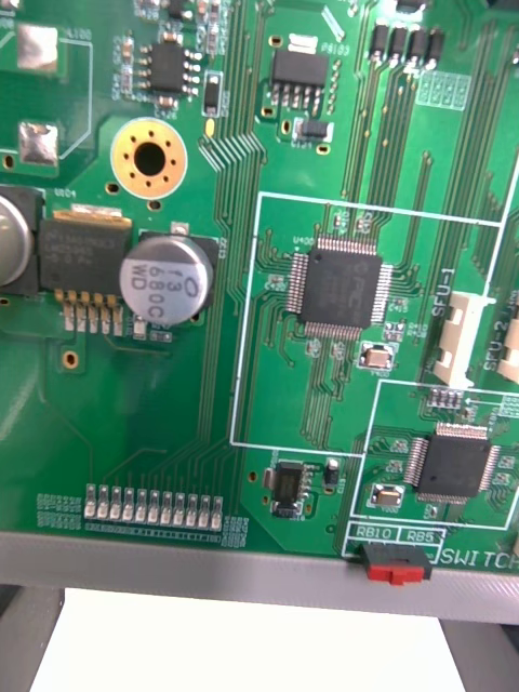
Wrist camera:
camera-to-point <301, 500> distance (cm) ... 6.7
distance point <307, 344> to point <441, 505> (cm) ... 3.5
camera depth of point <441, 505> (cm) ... 6.8
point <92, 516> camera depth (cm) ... 6.8
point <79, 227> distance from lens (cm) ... 5.3
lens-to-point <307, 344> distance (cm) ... 6.0
